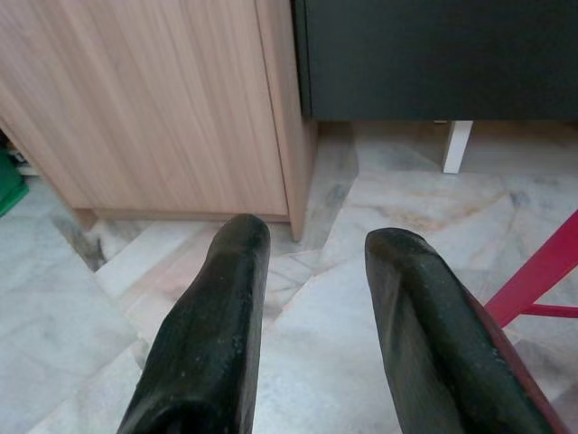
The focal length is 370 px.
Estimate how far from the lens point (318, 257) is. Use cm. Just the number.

81.9

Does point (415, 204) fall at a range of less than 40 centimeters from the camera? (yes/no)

No.

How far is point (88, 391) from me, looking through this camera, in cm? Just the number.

66.8

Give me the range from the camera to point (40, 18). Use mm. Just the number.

555

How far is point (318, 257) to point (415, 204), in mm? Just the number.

282

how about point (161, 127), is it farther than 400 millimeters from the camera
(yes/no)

Yes.

